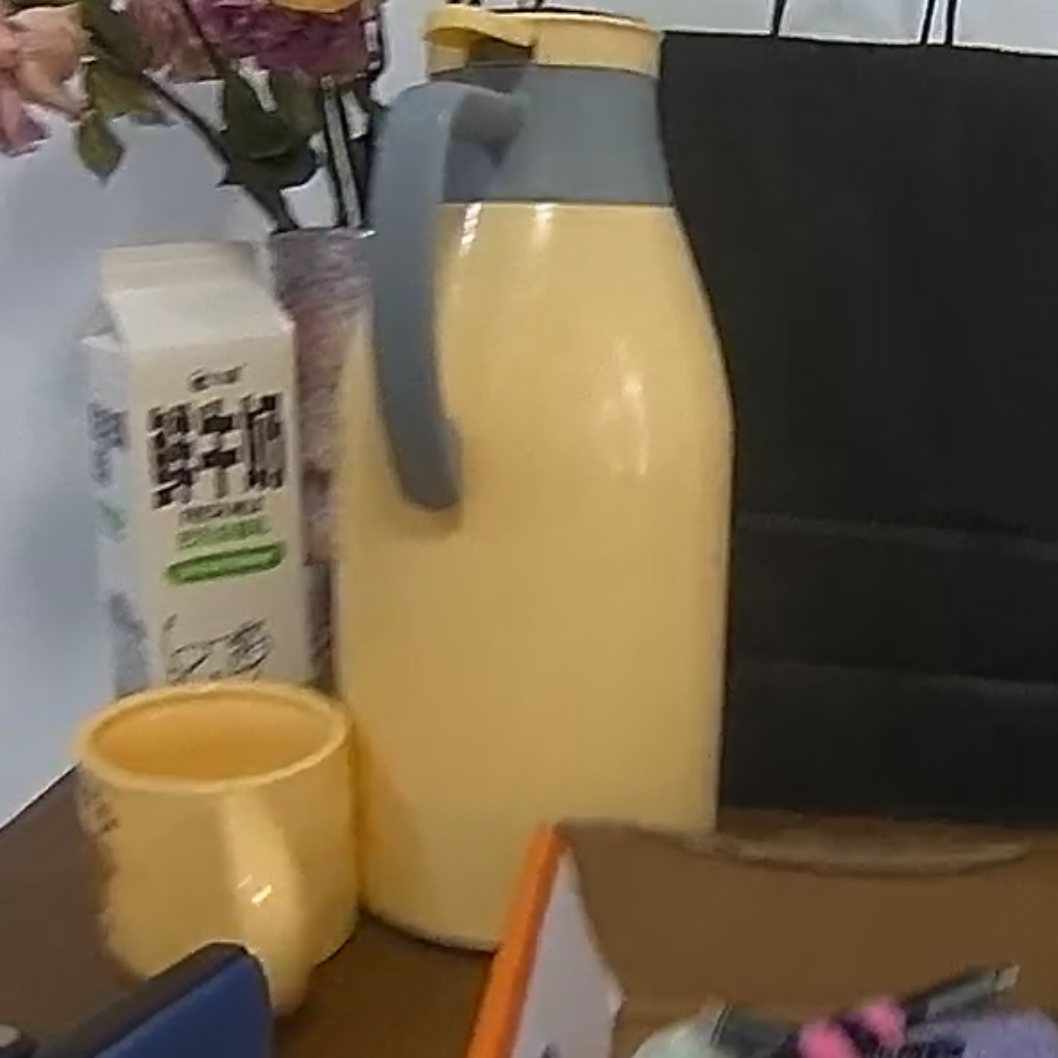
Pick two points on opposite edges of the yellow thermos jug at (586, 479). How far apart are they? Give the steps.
Physical span ≈ 13.2 cm
Endpoints: (337, 471), (729, 485)
Span in the image = sqrt((729 - 337)^2 + (485 - 471)^2) = 392 px
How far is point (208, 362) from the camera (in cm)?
49.1
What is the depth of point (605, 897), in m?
0.395
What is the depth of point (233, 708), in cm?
46.7
